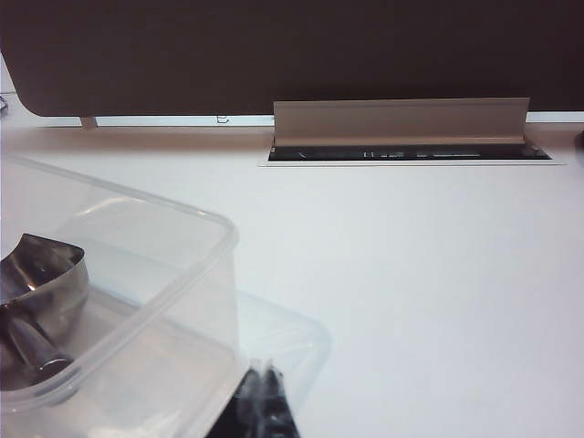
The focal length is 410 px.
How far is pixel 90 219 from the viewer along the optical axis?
0.348 metres

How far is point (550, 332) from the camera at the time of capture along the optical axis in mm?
284

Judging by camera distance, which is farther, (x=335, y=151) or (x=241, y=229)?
(x=335, y=151)

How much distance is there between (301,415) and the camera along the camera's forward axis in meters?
0.242

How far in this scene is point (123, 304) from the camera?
332mm

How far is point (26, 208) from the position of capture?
1.209ft

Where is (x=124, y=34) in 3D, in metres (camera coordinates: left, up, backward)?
(0.245, 0.261, -0.590)

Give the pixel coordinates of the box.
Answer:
(220, 229)

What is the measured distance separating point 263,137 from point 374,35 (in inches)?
8.33

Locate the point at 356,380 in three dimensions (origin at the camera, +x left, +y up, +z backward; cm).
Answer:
(-3.6, -10.1, -26.0)

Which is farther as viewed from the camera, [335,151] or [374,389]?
[335,151]

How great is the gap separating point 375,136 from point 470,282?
334mm

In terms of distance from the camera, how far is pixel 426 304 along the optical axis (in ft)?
1.032

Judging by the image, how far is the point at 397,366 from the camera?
26.8cm

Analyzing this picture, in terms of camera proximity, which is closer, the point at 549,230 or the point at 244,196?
the point at 549,230

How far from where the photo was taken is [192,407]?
250 mm

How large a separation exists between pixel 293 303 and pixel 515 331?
6.19 inches

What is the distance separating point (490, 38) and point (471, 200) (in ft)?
0.844
